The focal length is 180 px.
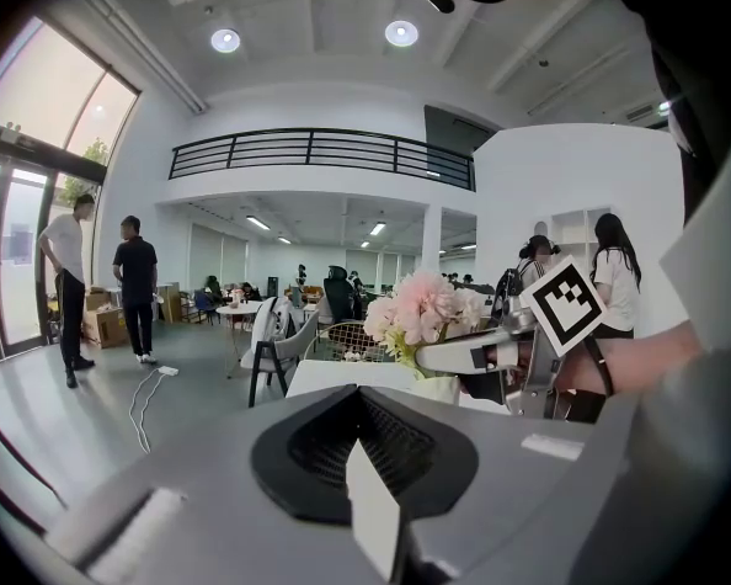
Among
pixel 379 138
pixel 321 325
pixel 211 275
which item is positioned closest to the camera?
pixel 321 325

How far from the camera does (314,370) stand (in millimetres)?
561

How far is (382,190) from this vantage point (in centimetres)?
278.4

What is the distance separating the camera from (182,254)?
317.6 centimetres

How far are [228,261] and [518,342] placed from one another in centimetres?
695.0

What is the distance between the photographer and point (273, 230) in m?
5.150

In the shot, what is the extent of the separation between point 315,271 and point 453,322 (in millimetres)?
6333

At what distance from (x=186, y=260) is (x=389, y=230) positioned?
17.441 ft

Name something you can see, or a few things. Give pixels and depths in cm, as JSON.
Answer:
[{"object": "small pale vase", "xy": [439, 388], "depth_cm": 18.5}]

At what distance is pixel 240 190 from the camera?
2.502 metres

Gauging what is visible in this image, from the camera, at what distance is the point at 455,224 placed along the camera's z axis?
4.155 metres

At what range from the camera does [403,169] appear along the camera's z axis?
117.05 inches

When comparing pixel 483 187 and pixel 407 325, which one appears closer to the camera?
pixel 407 325

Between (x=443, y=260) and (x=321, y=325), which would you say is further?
(x=443, y=260)

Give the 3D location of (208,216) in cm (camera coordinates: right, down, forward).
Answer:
(-414.6, -208.0, 381.0)

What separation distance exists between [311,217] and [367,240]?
1907mm

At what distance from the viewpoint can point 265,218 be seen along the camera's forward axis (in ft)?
14.324

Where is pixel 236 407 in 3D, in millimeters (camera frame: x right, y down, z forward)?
(-1046, 945, 1175)
